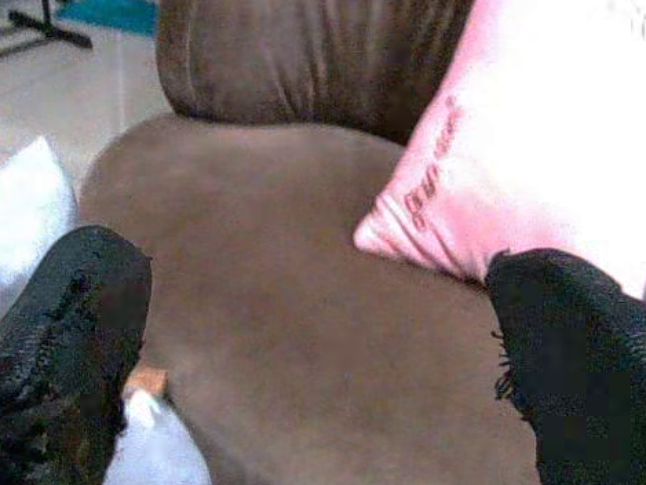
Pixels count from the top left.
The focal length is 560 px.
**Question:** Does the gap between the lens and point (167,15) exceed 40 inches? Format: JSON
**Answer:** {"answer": false}

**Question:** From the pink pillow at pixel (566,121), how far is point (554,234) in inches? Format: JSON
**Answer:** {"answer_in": 4.4}

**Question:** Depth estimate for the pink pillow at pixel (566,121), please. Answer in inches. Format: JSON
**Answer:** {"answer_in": 21.4}

